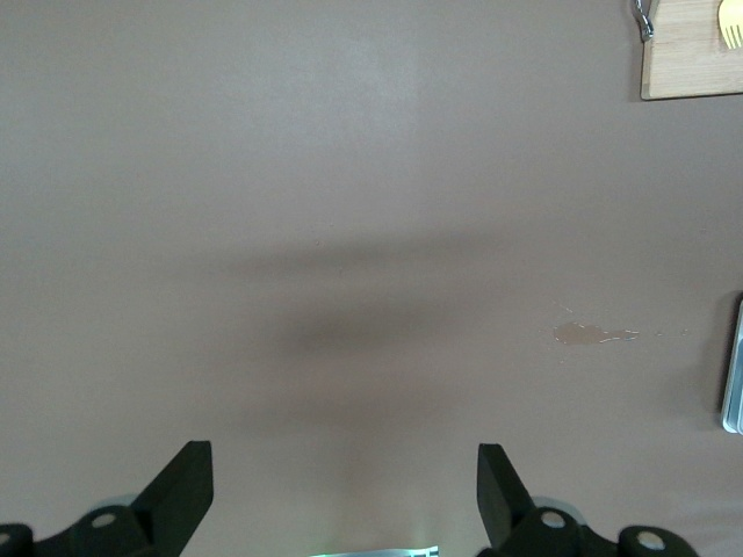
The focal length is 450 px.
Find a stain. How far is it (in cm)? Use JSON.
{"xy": [571, 333], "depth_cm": 58.1}
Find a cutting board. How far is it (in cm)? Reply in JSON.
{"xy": [687, 63], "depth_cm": 49.1}
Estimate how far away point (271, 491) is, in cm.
62.8
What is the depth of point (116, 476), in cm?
60.9
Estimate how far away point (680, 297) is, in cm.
57.3
